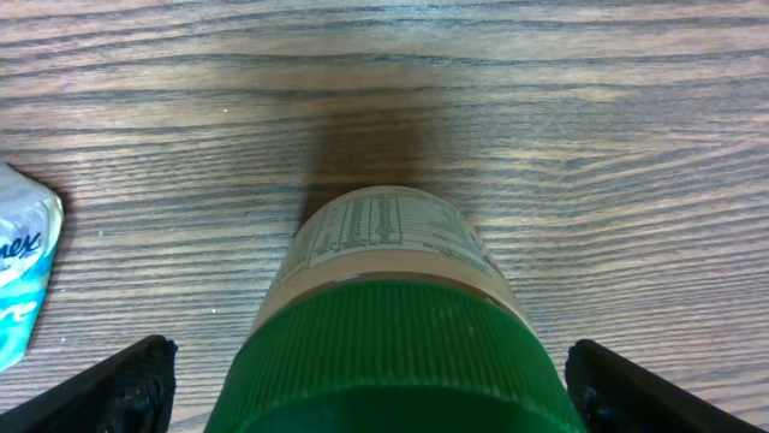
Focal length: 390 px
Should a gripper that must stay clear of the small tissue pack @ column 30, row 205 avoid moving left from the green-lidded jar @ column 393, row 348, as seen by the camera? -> yes
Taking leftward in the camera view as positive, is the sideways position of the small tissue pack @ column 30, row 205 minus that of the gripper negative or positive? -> positive
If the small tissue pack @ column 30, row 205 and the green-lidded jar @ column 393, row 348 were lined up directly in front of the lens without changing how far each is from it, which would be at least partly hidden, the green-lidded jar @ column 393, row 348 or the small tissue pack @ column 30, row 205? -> the small tissue pack
